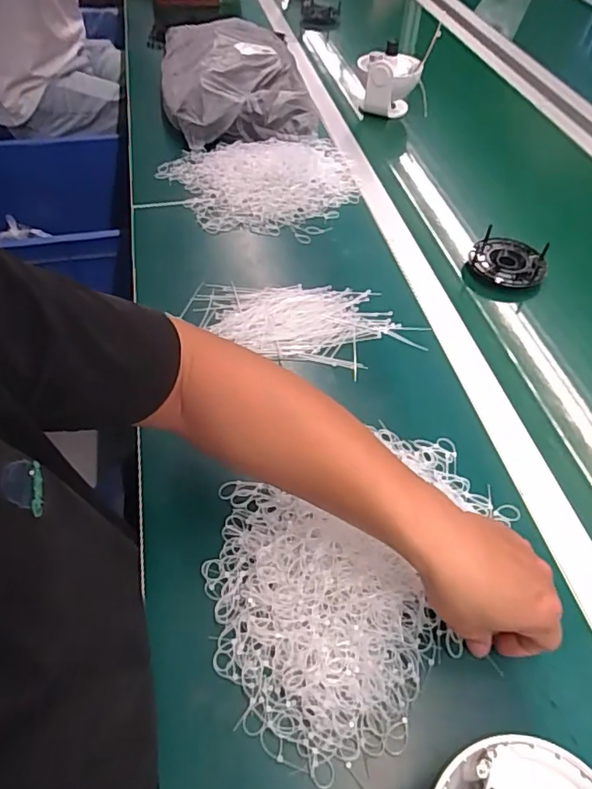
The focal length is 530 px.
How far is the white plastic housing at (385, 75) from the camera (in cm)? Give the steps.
Edge pixels: (389, 41), (389, 119)
Real size ≈ 14.9 cm
Size in the image = 119 − 41 = 78 px
Distance from the camera = focal length × real size / size in the image = 530 × 14.9 / 78 = 101.2 cm
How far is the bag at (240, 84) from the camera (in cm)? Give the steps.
Edge pixels: (161, 101), (313, 101)
Real size ≈ 27.6 cm
Size in the image = 313 − 161 = 152 px
Distance from the camera = focal length × real size / size in the image = 530 × 27.6 / 152 = 96.2 cm
